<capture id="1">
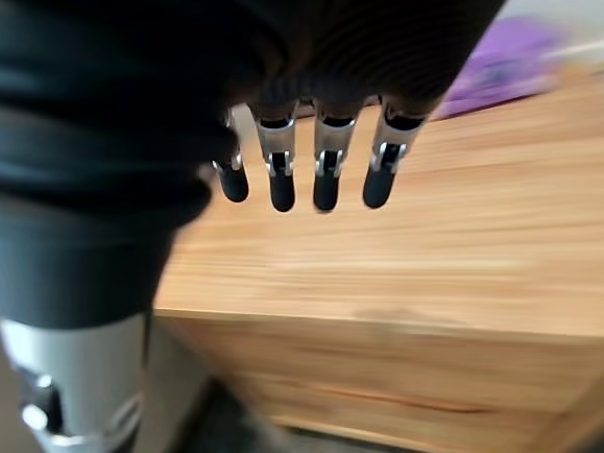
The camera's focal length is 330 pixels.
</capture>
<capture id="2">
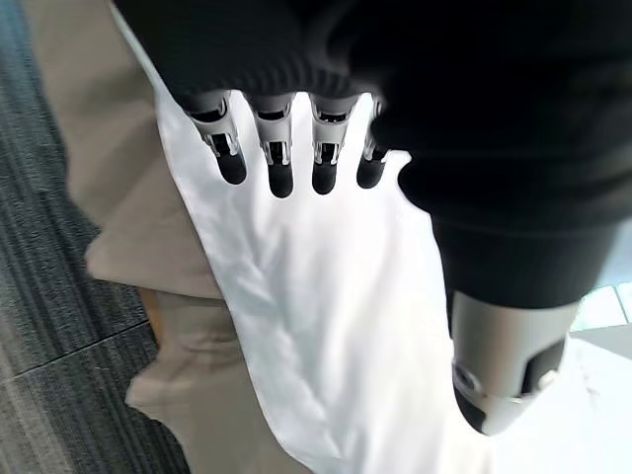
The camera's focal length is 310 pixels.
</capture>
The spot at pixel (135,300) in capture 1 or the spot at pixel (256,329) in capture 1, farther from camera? the spot at pixel (256,329) in capture 1
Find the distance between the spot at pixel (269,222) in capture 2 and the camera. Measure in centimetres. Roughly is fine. 23 centimetres
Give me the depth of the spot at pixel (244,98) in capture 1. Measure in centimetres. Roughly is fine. 7 centimetres
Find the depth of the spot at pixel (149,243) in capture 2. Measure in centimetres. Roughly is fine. 29 centimetres
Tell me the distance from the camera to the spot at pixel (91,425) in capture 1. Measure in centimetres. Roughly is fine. 8 centimetres
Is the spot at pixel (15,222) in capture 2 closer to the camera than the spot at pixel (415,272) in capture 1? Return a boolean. false
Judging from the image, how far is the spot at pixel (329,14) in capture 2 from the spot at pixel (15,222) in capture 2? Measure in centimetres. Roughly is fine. 80 centimetres
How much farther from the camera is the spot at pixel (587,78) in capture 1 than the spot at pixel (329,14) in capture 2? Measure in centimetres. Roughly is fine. 46 centimetres
